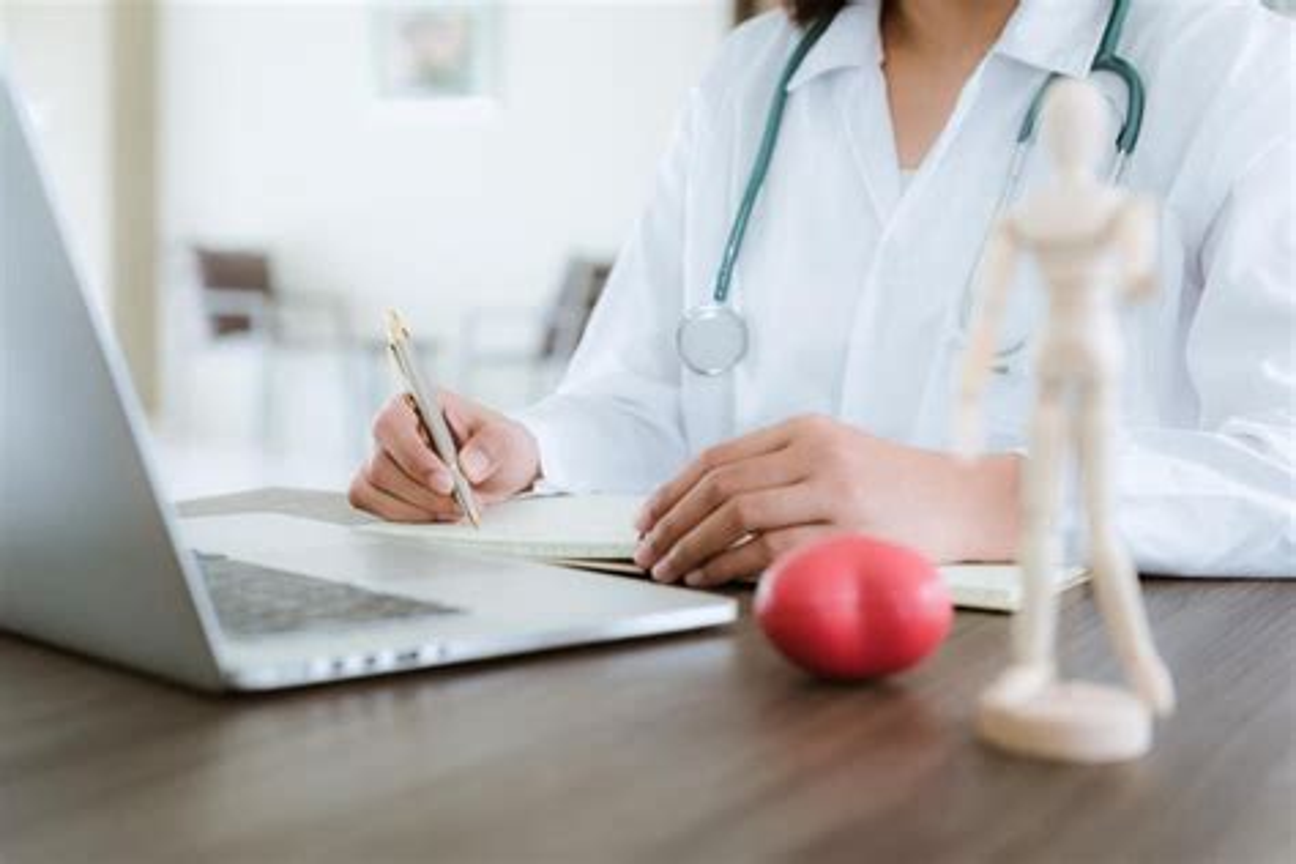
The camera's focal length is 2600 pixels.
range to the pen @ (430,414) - 121.0 cm
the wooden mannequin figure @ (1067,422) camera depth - 78.3 cm
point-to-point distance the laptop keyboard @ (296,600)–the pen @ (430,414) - 29.6 cm
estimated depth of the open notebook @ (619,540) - 111.3 cm
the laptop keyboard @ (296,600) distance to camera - 92.2 cm
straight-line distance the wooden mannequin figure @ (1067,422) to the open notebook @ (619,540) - 36.2 cm
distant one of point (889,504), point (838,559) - Point (889,504)
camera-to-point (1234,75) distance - 132.9 cm
